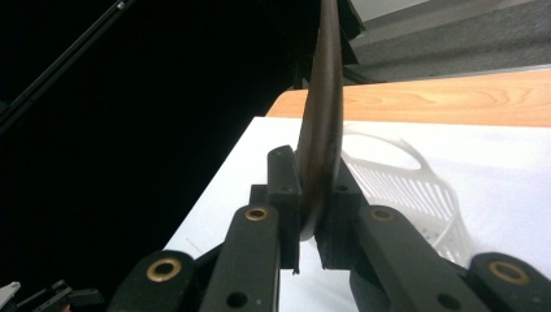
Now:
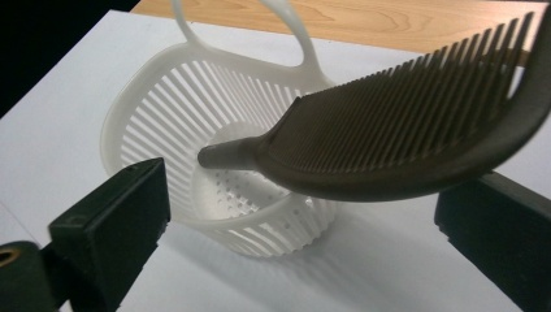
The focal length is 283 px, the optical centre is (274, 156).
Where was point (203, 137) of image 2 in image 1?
hidden
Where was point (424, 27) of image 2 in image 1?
[524, 99]
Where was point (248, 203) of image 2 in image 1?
hidden
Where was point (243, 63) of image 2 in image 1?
[378, 167]
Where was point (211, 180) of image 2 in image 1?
hidden
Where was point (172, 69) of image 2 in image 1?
hidden
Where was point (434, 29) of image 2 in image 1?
[535, 99]
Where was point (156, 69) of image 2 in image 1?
hidden
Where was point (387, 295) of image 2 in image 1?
out of view
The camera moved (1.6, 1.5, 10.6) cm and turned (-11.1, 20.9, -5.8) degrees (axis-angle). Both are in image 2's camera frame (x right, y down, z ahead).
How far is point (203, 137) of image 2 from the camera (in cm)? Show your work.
In image 1: hidden, so can't triangulate
Estimated depth ≈ 23.5 cm
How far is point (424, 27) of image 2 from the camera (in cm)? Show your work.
In image 1: (524, 99)
Lens distortion: small
With the camera's turn undone = (524, 99) rotated by (11.1, -20.9, 5.8) degrees = (392, 74)
Parallax in y = 74 - 27 = 47 px
Pixels from centre = 74 - 156 = -82 px
Depth = (focal length × move down - pixels from centre × move ahead) / parallax = (283 × 1.5 - (-82) × 10.6) / 47 = (424.5 - (-869.2)) / 47 = 1293.7 / 47 = 27.5 cm
